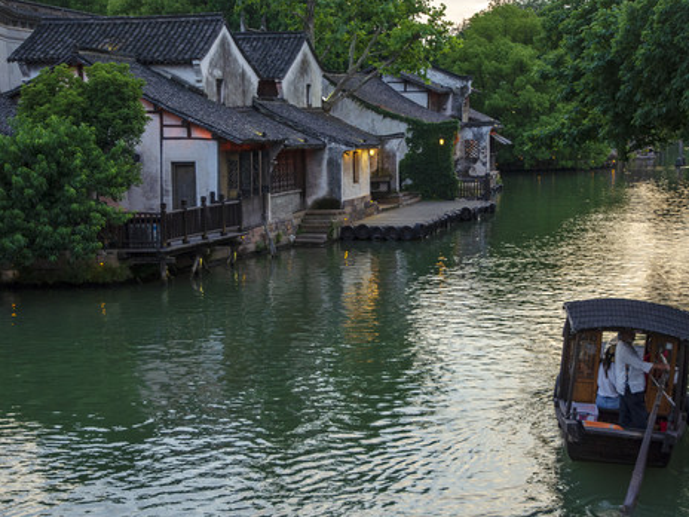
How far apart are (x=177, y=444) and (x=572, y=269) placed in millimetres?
19831

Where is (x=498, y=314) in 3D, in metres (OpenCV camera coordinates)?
(4.00, 1.45, 25.64)

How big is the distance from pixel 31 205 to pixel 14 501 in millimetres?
16395

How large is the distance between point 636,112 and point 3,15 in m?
33.7

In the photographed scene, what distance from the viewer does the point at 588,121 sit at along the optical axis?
27857 millimetres

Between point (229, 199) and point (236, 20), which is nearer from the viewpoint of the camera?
point (229, 199)

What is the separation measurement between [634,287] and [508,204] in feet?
107

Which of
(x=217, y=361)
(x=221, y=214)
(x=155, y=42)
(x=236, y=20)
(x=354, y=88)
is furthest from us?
(x=236, y=20)

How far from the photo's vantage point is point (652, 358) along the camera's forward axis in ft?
50.4

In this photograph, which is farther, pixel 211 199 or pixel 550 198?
pixel 550 198

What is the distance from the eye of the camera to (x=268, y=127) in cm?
4004

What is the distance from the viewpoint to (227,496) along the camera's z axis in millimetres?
13935

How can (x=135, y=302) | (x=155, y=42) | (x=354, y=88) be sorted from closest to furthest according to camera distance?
(x=135, y=302) → (x=155, y=42) → (x=354, y=88)

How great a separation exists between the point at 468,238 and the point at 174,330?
21285 mm

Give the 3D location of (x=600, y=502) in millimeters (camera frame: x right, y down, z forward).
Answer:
(3548, 3386, 13565)

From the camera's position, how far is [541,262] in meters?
34.9

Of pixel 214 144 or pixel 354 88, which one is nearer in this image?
pixel 214 144

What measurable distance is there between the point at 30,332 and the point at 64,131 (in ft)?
23.2

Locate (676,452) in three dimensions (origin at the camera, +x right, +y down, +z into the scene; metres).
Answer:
(5.21, 3.04, 15.32)

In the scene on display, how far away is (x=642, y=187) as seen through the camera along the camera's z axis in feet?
237

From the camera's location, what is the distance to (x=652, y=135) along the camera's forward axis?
26664mm

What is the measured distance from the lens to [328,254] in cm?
3825

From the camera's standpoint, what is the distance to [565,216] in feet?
171
